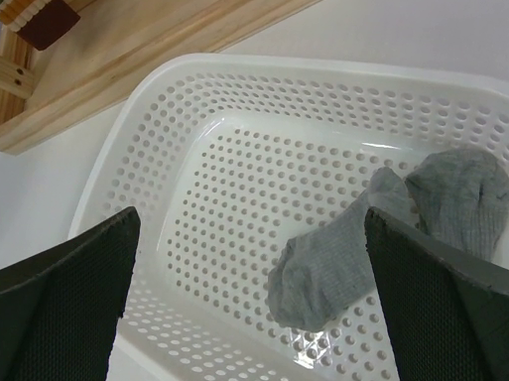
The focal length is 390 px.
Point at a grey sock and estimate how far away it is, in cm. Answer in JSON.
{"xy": [321, 274], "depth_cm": 28.7}
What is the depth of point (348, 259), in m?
0.281
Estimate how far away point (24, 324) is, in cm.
7.5
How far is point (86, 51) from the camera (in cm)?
58.6
